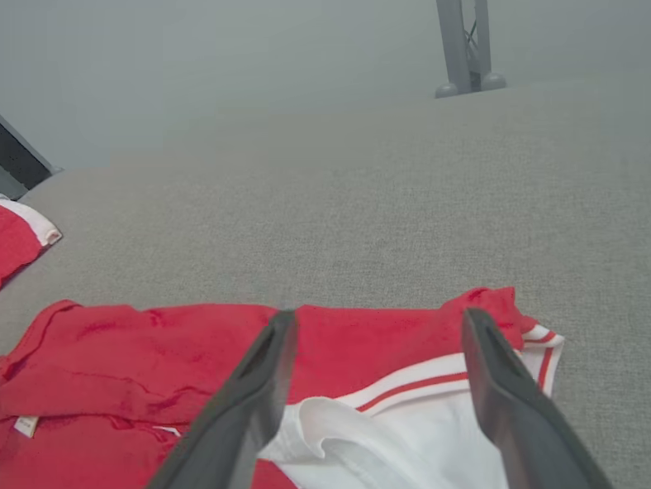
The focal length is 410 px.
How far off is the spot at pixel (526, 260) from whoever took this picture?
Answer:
24.2 centimetres
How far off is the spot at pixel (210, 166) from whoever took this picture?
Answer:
48.4 centimetres
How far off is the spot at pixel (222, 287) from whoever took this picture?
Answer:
32.7 centimetres
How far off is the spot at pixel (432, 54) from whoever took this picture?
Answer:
67.1 centimetres
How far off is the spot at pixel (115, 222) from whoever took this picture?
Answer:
46.6 centimetres
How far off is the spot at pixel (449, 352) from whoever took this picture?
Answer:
19.7 centimetres
